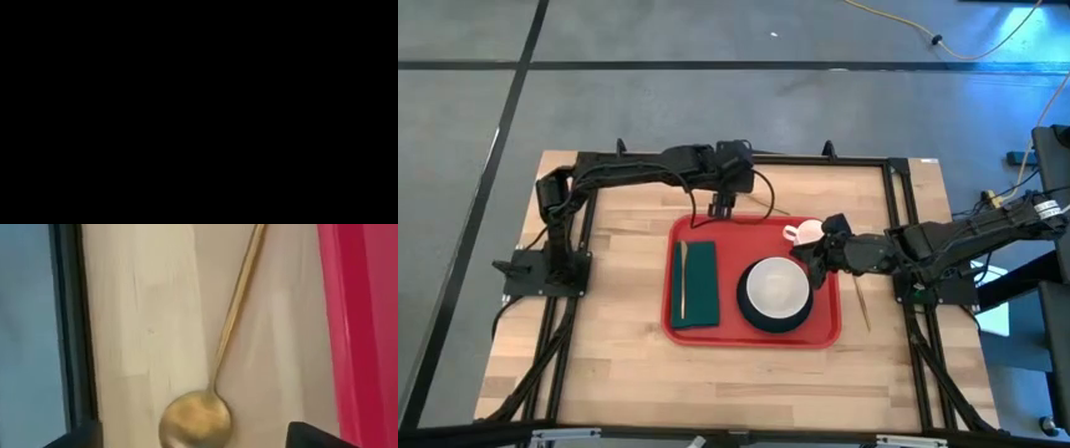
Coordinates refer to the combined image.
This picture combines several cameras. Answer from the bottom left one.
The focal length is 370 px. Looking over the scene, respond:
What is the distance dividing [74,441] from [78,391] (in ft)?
0.73

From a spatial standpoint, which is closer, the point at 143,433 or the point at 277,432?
the point at 277,432

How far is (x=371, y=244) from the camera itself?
0.769 ft

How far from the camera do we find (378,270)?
23.2 centimetres

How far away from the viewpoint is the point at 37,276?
1.56 meters

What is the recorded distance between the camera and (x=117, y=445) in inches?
11.42

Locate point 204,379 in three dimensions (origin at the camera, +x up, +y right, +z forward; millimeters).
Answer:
(-31, 3, 267)

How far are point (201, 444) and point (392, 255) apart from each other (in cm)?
15.9

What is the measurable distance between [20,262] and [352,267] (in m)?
1.66

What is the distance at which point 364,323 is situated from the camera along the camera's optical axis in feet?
0.75

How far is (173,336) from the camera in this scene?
0.28 m

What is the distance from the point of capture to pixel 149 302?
0.29 m

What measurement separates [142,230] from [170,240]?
2.7cm

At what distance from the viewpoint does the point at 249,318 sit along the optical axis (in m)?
0.26

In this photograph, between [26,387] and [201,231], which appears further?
[26,387]

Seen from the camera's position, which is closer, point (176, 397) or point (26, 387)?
point (176, 397)

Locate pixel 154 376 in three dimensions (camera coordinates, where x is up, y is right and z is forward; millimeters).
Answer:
(-31, -35, 282)
